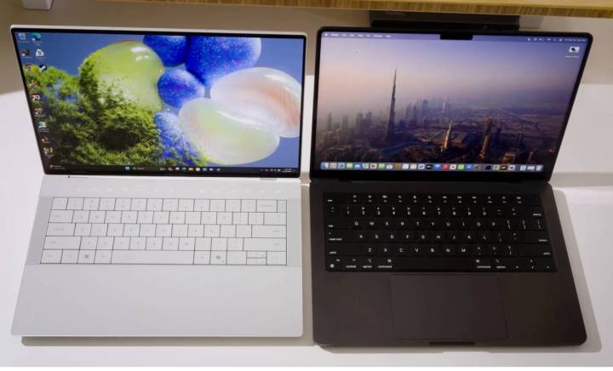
how wide would u say the silver laptop seen at (164, 182) is
Round it. Don't use digits.
Thirty centimetres.
I'm curious how wide the black laptop seen at (440, 189) is. Round it. Don't use digits.
Twenty-eight centimetres.
Straight-line distance, the black laptop seen at (440, 189) to the silver laptop seen at (164, 182)? Round it. Don't use digits.
Thirty-four centimetres.
What's your best estimate of how long the laptop lid seen at (164, 100) is? Round it. Don't use digits.
Thirty-two centimetres.
